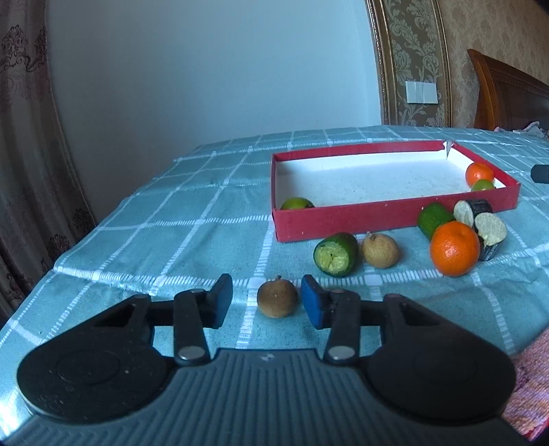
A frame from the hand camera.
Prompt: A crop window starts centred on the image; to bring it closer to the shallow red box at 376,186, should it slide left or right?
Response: right

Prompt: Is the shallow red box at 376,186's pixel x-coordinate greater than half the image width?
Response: yes

